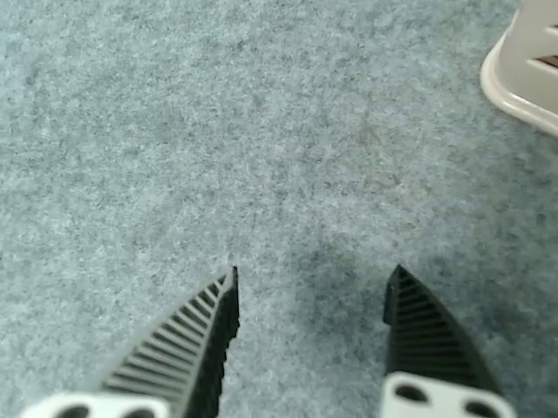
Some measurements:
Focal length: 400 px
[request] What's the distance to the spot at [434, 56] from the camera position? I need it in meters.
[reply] 0.166
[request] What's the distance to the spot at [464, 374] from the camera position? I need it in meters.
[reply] 0.082
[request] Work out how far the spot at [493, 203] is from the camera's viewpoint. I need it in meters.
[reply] 0.144
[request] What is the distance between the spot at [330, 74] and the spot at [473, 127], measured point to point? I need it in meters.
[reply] 0.063
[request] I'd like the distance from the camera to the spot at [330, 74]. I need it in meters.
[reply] 0.176
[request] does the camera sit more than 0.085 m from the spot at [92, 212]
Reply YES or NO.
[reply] YES
